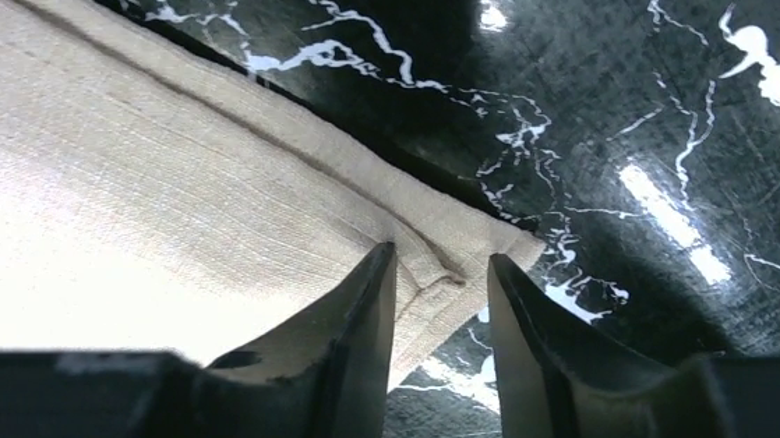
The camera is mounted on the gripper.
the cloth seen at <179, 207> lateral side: Left
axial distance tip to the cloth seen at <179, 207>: 0.006 m
